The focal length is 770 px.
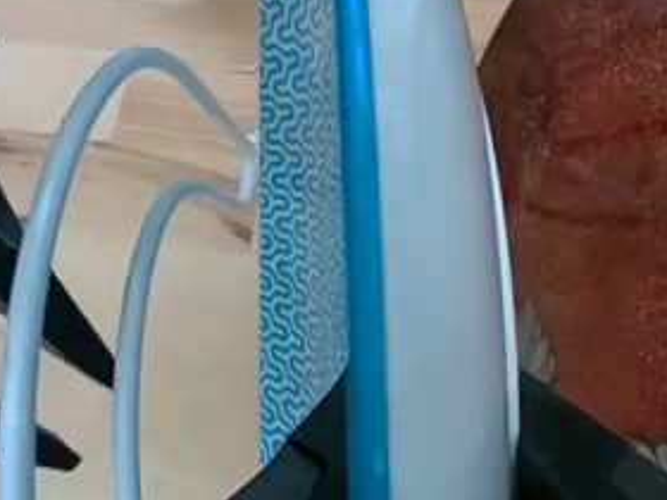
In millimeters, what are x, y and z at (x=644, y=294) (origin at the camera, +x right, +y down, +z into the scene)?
(70, 10, 174)

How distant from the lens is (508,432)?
0.069 metres

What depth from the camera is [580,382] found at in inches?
7.97

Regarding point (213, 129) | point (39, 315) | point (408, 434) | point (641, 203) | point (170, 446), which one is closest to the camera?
point (408, 434)

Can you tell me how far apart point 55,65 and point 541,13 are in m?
0.238

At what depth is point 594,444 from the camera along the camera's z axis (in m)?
0.074

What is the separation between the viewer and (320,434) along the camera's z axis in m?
0.077

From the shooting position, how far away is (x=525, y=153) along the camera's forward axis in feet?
0.772

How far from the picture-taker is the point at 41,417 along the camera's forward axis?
12.28 inches

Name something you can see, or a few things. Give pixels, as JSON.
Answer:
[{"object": "blue-patterned plate", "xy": [368, 177]}]

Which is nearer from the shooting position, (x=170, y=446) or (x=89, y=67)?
(x=170, y=446)

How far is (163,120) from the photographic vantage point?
1.130ft

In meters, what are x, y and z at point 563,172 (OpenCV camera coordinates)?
(0.064, -0.021, 0.214)

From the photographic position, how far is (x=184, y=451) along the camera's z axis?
30.1 centimetres

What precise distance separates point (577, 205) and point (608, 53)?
41mm

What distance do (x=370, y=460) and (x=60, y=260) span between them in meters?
0.294

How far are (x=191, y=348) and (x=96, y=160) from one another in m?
0.097

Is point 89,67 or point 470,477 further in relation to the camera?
point 89,67
